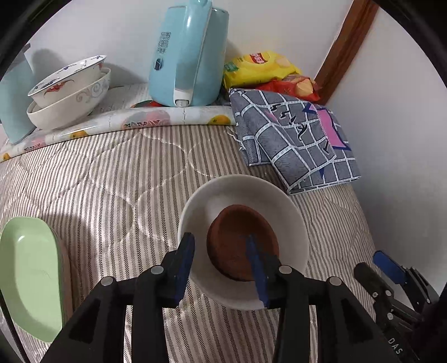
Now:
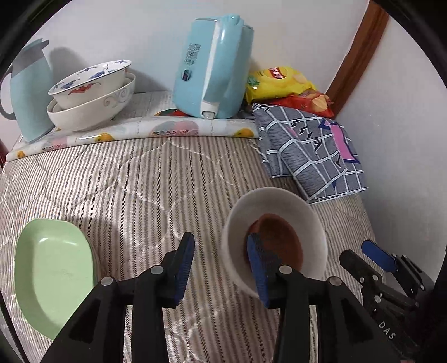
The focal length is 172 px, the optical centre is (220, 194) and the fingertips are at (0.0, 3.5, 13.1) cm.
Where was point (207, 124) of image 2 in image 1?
[179, 113]
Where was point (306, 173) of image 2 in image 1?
[285, 159]
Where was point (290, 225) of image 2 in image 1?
[263, 216]
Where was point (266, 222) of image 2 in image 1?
[235, 213]
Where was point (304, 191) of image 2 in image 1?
[284, 179]
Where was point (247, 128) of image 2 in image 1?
[223, 115]
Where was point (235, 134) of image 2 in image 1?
[210, 121]
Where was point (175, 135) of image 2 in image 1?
[147, 126]
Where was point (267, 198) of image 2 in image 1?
[236, 187]
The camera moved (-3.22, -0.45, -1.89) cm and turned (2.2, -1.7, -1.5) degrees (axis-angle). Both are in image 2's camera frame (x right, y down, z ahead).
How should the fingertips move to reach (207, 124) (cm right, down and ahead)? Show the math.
In image 1: (179, 113)
Lens distortion: too large to triangulate
Depth ≈ 27.0 cm
Right of the camera ≈ -2.3 cm
Down from the camera ≈ -11.5 cm
Offset = (right, down, depth) − fingertips = (-2.3, -11.5, 27.0) − (0.0, 3.5, 13.1) = (-2.3, -15.0, 13.9) cm
If I closed now, would that point be between the fingertips? no
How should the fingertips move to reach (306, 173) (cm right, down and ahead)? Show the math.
In image 1: (285, 159)
Lens distortion: too large to triangulate
Depth ≈ 22.4 cm
Right of the camera ≈ 12.2 cm
Down from the camera ≈ -2.9 cm
Offset = (right, down, depth) − fingertips = (12.2, -2.9, 22.4) − (0.0, 3.5, 13.1) = (12.2, -6.4, 9.3) cm
If I closed now, would that point be between the fingertips? no
